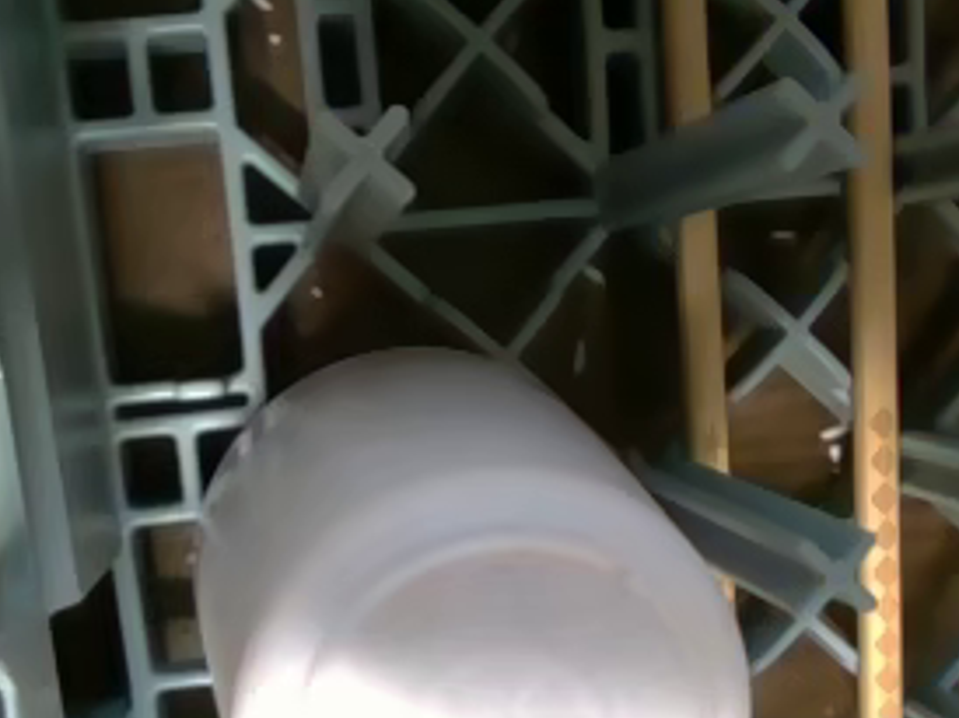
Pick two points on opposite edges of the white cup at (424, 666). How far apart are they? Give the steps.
True size ≈ 5.4 cm
Endpoints: (222, 717), (718, 593)
Size in pixels = √((718 - 222)² + (717 - 593)²) = 511 px
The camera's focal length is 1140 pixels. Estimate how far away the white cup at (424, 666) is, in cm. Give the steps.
Distance from the camera = focal length · true size / size in pixels = 1140 · 5.4 / 511 = 12.0 cm
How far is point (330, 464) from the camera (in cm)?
13.5
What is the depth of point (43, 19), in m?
0.18
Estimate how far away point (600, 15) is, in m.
0.20
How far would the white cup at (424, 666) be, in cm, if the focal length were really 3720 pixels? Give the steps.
Distance from the camera = focal length · true size / size in pixels = 3720 · 5.4 / 511 = 39.3 cm
